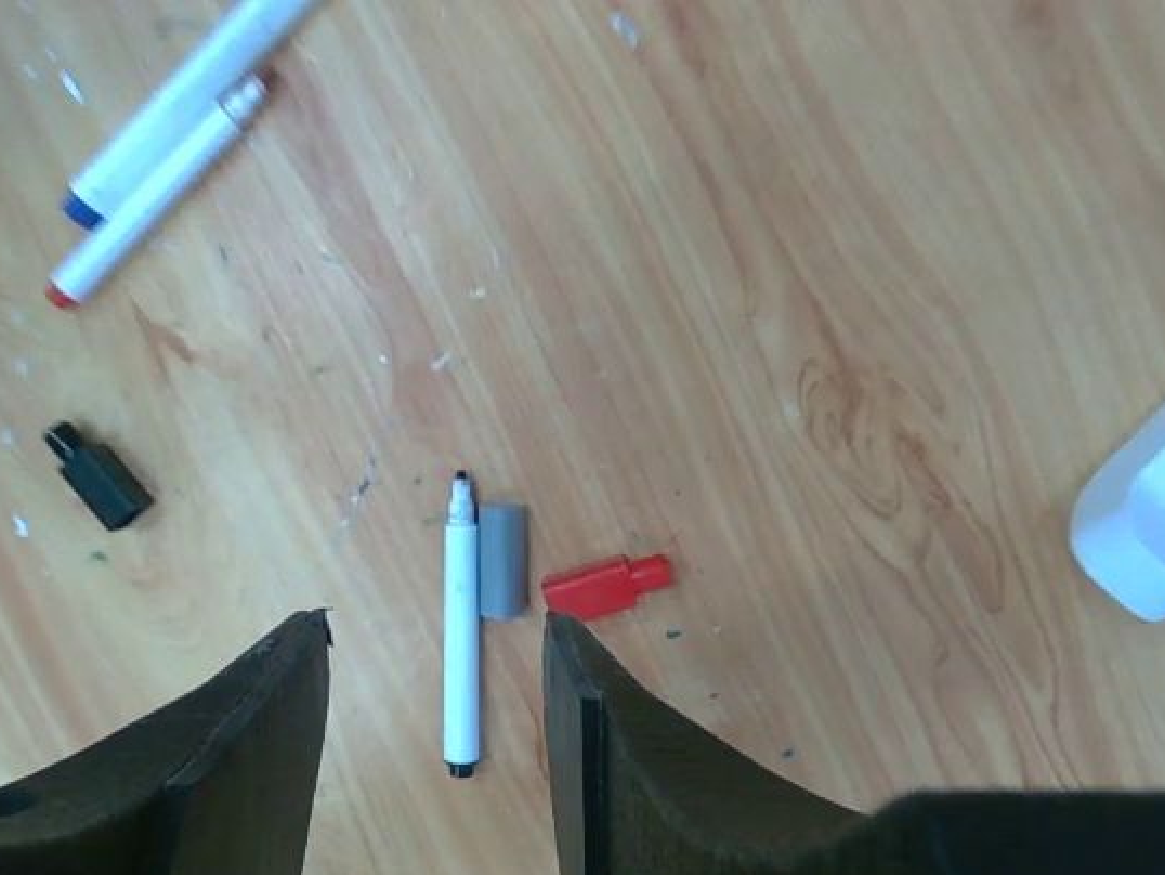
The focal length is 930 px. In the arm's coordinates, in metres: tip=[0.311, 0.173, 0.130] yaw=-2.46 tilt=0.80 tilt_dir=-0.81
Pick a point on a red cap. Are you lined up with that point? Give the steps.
Red cap: pixel (596, 590)
Where the gripper would land if lowered straight down: (479, 558)
Error right in the picture: about 0.031 m
Error up in the picture: about -0.007 m
Picture right, in the arm's axes = (cos(yaw), sin(yaw)) = (cos(-2.46), sin(-2.46)) = (-0.777, -0.630)
Picture up, in the arm's axes = (-sin(yaw), cos(yaw)) = (0.630, -0.777)
Move = error right * picture right + error up * picture up = 0.031 * (-0.777, -0.630) + (-0.007) * (0.630, -0.777) = (-0.028, -0.014) m
Target = tip + move = (0.311, 0.173) + (-0.028, -0.014) = (0.283, 0.159) m
Distance to move = sqrt((-0.028)^2 + (-0.014)^2) = 0.031 m
Lined up (within 0.02 m)? 0.031 >= 0.02, so no
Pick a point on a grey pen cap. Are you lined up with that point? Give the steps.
Grey pen cap: pixel (501, 514)
Where the gripper would land if lowered straight down: (479, 558)
Error right in the picture: about 0.006 m
Error up in the picture: about 0.012 m
Picture right, in the arm's axes = (cos(yaw), sin(yaw)) = (cos(-2.46), sin(-2.46)) = (-0.777, -0.630)
Picture up, in the arm's axes = (-sin(yaw), cos(yaw)) = (0.630, -0.777)
Move = error right * picture right + error up * picture up = 0.006 * (-0.777, -0.630) + 0.012 * (0.630, -0.777) = (0.003, -0.013) m
Target = tip + move = (0.311, 0.173) + (0.003, -0.013) = (0.314, 0.160) m
Distance to move = sqrt(0.003^2 + (-0.013)^2) = 0.013 m
Lined up (within 0.02 m)? 0.013 < 0.02, so yes
